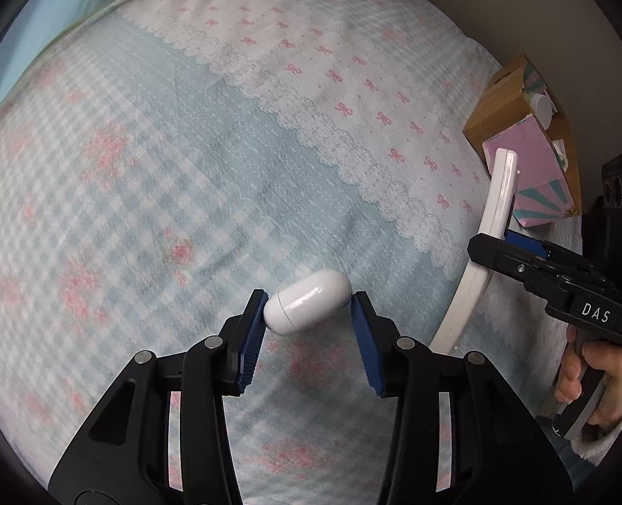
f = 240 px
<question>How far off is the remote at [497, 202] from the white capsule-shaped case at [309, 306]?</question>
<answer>13.6 centimetres</answer>
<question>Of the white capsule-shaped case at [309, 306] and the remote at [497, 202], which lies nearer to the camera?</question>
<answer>the white capsule-shaped case</answer>
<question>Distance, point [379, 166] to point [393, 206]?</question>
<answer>3.5 centimetres</answer>
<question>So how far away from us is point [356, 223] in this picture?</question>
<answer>17.4 centimetres</answer>
